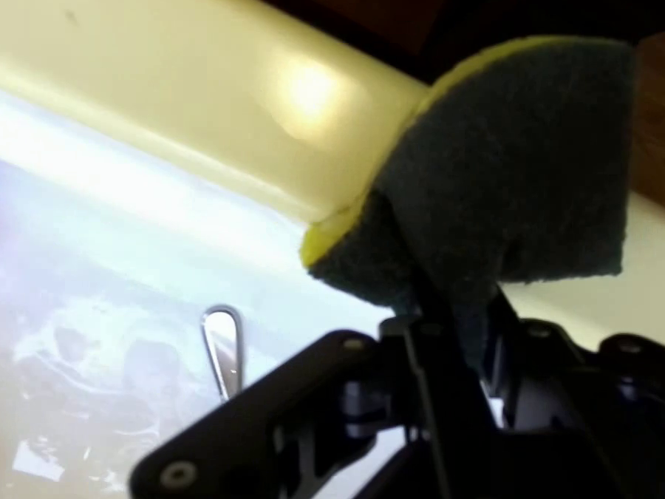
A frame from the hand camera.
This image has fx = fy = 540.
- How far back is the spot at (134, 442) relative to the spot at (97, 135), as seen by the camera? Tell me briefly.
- by 0.183m
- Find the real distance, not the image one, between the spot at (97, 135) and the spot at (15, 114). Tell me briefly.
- Around 0.026m, point to point.
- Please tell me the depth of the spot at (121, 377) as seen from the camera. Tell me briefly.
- Somewhere near 0.352m.
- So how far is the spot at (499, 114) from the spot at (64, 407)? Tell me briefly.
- roughly 0.339m
